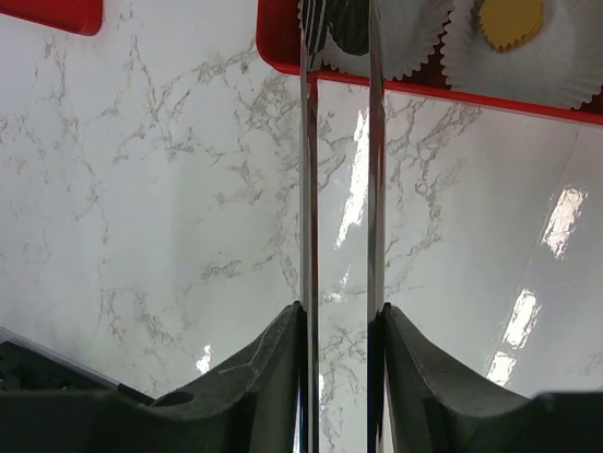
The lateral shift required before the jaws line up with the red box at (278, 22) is 0.031m to the left.
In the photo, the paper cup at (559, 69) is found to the right of the gripper.
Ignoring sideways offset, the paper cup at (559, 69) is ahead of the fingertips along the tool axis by 0.121m.
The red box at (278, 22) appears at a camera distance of 0.208m.
